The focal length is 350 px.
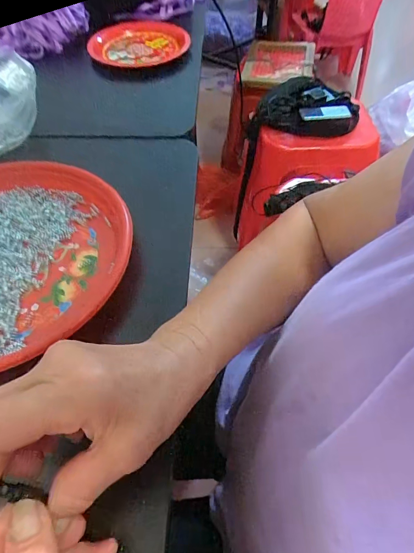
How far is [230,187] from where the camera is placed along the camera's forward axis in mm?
1281

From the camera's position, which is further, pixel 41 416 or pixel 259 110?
pixel 259 110

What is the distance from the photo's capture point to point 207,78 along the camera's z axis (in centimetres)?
170.8

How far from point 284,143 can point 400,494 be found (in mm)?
874

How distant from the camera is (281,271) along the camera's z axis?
0.309 m

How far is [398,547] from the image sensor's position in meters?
0.148

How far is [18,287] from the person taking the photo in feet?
1.027

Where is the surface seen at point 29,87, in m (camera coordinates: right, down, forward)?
(-0.216, -0.230, 0.422)

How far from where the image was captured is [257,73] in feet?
4.119

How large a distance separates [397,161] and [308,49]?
116.1cm

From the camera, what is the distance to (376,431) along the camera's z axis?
173 millimetres

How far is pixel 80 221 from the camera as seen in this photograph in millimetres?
361

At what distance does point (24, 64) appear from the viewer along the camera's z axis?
1.365ft

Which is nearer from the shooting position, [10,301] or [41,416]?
[41,416]

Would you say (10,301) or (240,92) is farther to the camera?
(240,92)

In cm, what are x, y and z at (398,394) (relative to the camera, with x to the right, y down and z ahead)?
(9.4, 5.8, 17.0)

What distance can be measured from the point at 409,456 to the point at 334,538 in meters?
0.056

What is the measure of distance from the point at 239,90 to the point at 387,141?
2.188ft

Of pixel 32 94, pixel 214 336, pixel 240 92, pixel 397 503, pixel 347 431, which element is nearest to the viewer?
pixel 397 503

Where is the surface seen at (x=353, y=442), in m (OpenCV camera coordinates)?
(0.076, 0.086, 0.179)

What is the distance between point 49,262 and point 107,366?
19.4cm

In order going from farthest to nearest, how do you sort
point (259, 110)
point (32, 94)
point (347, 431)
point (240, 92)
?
point (240, 92)
point (259, 110)
point (32, 94)
point (347, 431)

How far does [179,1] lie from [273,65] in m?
0.809
